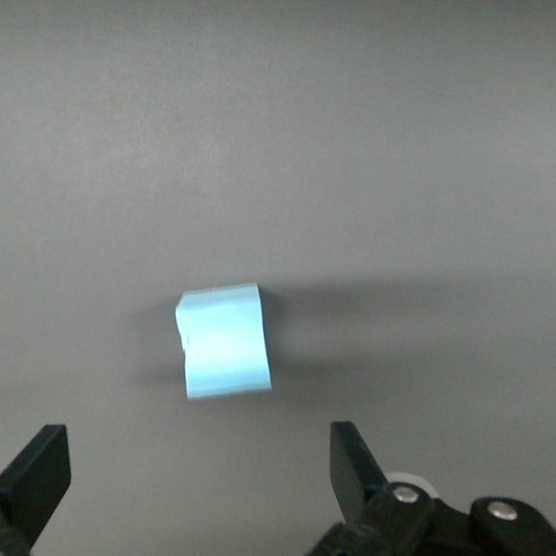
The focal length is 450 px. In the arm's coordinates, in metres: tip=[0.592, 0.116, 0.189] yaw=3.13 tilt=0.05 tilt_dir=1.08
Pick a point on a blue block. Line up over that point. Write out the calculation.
Blue block: pixel (219, 321)
Spot straight below the gripper: (218, 352)
Error right in the image ≈ 0.001 m
Error up in the image ≈ 0.020 m
Image right, in the arm's axes = (cos(yaw), sin(yaw)) = (cos(3.13), sin(3.13)) = (-1.000, 0.012)
Image up, in the arm's axes = (-sin(yaw), cos(yaw)) = (-0.012, -1.000)
Move = error right · image right + error up · image up = 0.001 · (-1.000, 0.012) + 0.020 · (-0.012, -1.000) = (-0.001, -0.020) m
Target = tip + move = (0.592, 0.116) + (-0.001, -0.020) = (0.591, 0.096) m
Length of the move = √((-0.001)² + (-0.020)²) = 0.02002 m
Lined up before moving (within 0.02 m)? 0.02002 ≥ 0.02, so no
